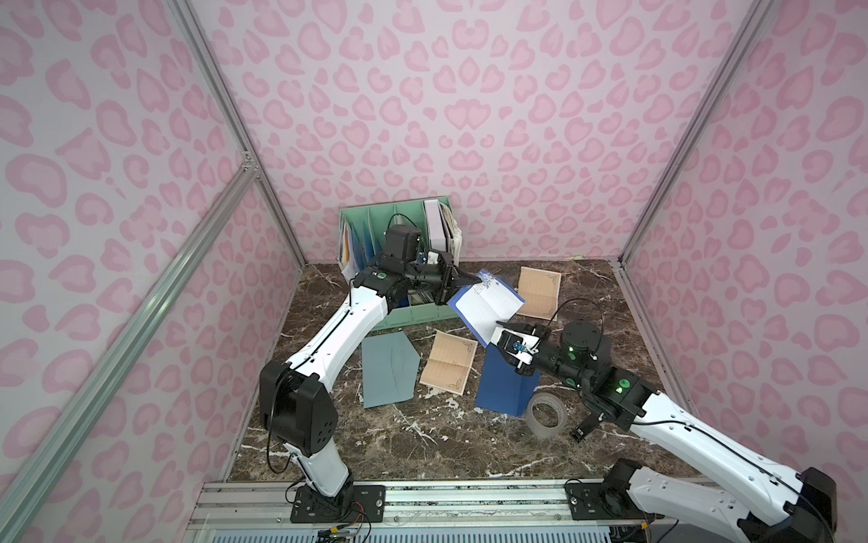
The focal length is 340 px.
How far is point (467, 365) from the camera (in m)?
0.968
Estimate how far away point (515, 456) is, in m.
0.815
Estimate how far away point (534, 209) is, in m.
1.120
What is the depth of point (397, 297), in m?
0.609
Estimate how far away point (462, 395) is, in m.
0.904
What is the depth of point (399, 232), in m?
0.618
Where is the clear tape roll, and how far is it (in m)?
(545, 415), 0.879 m
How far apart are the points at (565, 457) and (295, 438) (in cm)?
63.4
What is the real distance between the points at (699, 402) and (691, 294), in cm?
29.6
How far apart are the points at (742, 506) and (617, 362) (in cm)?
50.9
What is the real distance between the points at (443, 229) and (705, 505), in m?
0.780
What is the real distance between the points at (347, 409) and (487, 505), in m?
0.414
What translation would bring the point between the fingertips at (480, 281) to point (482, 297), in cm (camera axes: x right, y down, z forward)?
0.2, 3.4, -1.7
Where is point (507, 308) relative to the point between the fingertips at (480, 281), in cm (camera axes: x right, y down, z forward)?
6.0, 6.0, 0.0
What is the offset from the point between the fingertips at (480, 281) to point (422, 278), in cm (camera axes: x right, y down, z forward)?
-12.2, -0.4, -7.0
